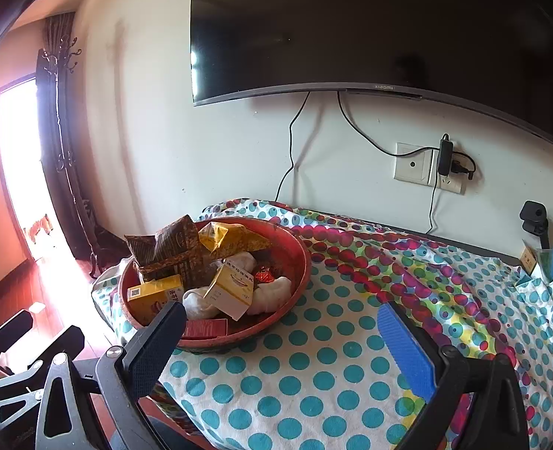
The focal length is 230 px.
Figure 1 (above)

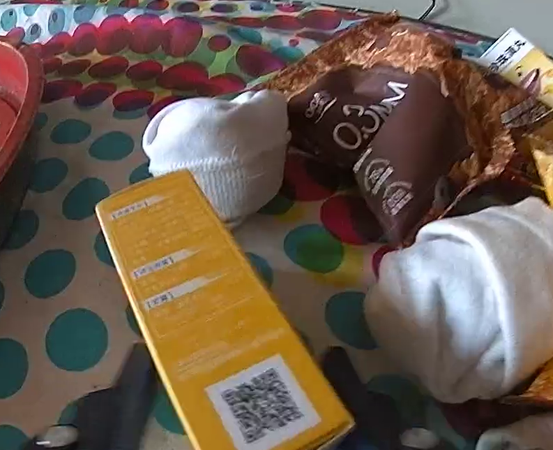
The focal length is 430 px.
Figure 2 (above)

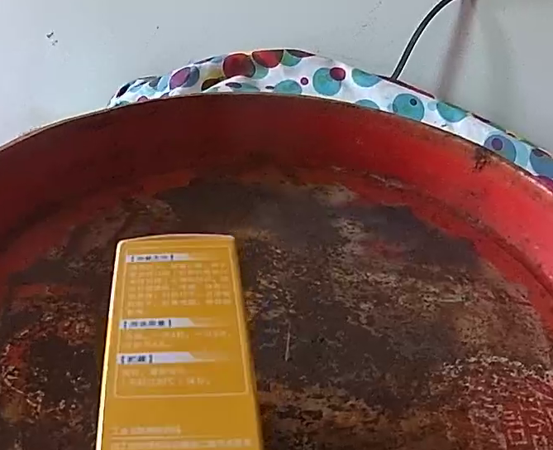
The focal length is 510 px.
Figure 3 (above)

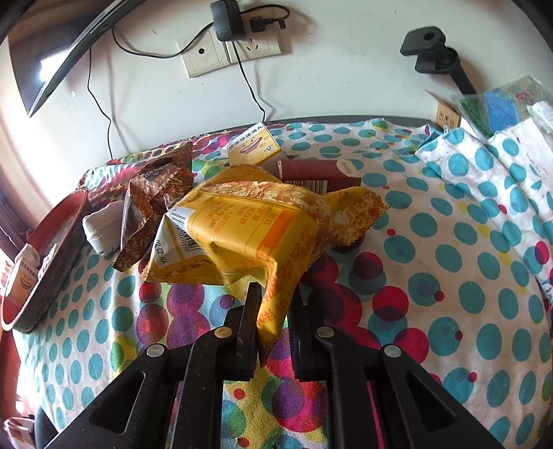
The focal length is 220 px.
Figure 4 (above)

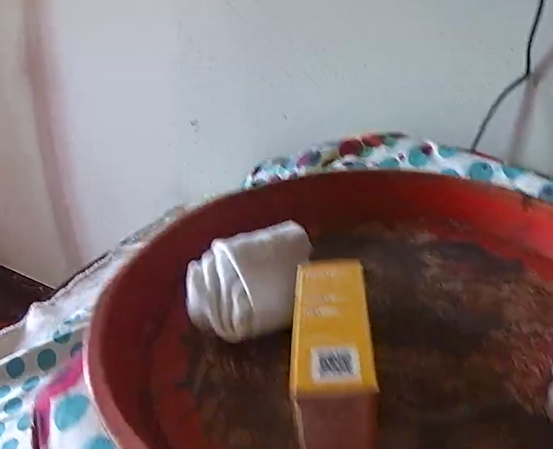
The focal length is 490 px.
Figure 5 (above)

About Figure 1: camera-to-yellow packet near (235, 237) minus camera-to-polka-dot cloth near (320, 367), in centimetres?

Relative to the camera, the yellow packet near (235, 237) is deeper than the polka-dot cloth near (320, 367) by 15.2cm.

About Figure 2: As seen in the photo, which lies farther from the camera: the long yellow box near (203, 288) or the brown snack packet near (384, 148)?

In terms of distance to the camera, between the long yellow box near (203, 288) and the brown snack packet near (384, 148) the larger belongs to the brown snack packet.

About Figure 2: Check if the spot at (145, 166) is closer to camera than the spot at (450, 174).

no

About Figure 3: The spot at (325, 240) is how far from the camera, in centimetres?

The z-distance from the camera to the spot at (325, 240) is 23.9cm.

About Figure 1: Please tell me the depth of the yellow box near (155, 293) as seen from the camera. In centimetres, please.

Looking through the camera, the yellow box near (155, 293) is about 26.8cm away.

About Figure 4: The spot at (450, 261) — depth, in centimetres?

Judging by eye, the spot at (450, 261) is 11.8cm from the camera.

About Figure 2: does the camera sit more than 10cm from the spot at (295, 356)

no

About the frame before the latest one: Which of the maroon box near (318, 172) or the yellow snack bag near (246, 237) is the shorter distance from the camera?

Of the maroon box near (318, 172) and the yellow snack bag near (246, 237), the shallower in depth is the yellow snack bag.

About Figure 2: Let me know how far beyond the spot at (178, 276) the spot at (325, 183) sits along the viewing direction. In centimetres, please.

The distance from the camera to the spot at (325, 183) exceeds that to the spot at (178, 276) by 9.6cm.

